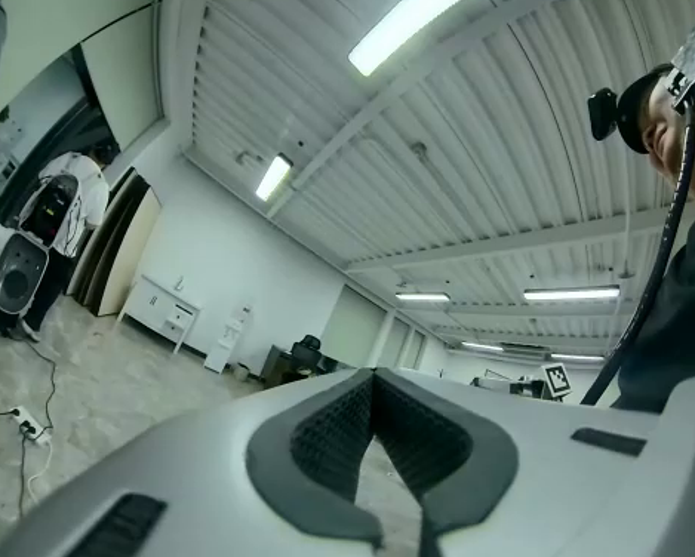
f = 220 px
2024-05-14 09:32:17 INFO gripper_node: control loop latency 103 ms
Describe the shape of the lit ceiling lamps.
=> Long and rectangular
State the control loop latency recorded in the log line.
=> 103 ms
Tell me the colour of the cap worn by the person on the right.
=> The cap is black.
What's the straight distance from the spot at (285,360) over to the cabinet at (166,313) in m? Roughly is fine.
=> 2.0 m
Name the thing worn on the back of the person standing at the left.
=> It is a backpack.
